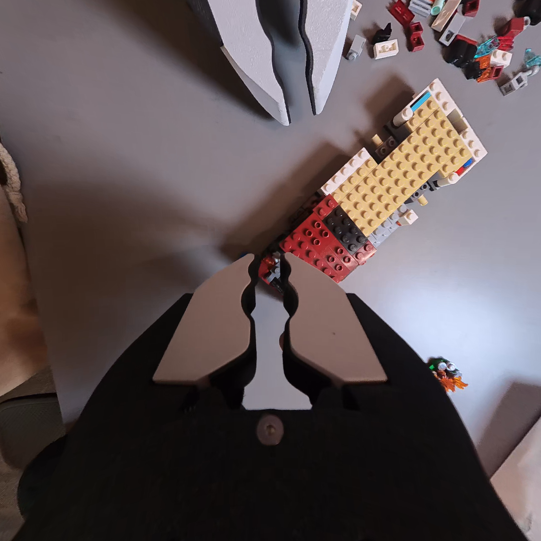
Of the spot at pixel (x=505, y=513) and the spot at pixel (x=468, y=317), which sits deeper in the scene?
A. the spot at pixel (x=468, y=317) B. the spot at pixel (x=505, y=513)
Answer: A
I need to know which is nearer the camera, the spot at pixel (x=325, y=284) or the spot at pixel (x=53, y=533).
A. the spot at pixel (x=53, y=533) B. the spot at pixel (x=325, y=284)
Answer: A
Checking: how far is the spot at pixel (x=449, y=469) from my camera right now?
A. 47 mm B. 33 mm
Answer: A
Between the spot at pixel (x=158, y=223) and the spot at pixel (x=509, y=356), what's closest to the camera?
A. the spot at pixel (x=158, y=223) B. the spot at pixel (x=509, y=356)
Answer: A
